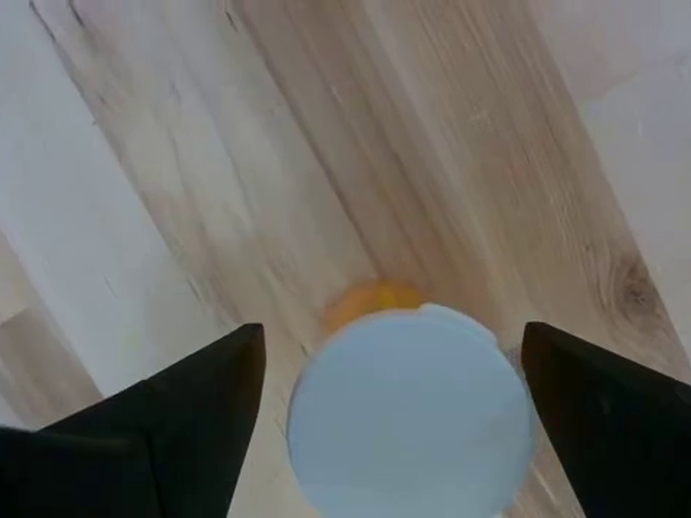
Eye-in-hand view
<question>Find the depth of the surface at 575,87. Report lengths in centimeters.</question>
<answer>around 14.1cm</answer>
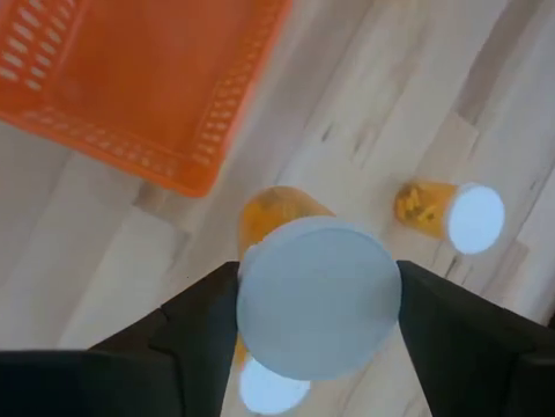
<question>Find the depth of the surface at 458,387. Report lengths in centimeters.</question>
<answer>around 7.3cm</answer>
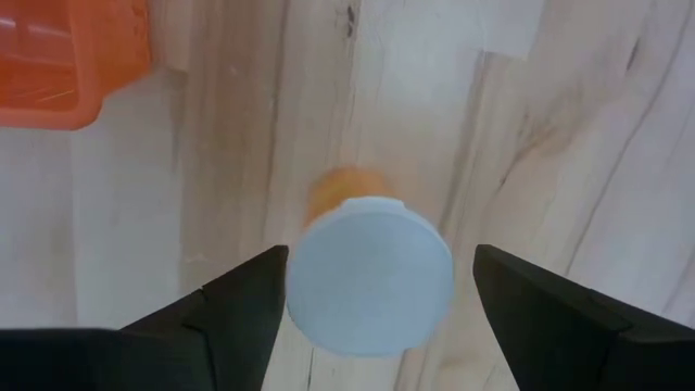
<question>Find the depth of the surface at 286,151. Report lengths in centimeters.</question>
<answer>around 14.6cm</answer>
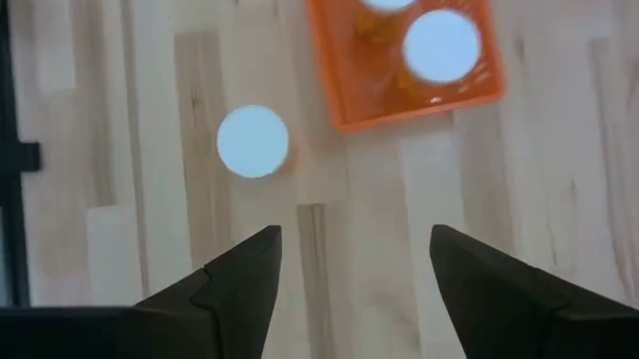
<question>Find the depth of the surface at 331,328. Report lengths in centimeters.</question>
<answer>around 27.3cm</answer>
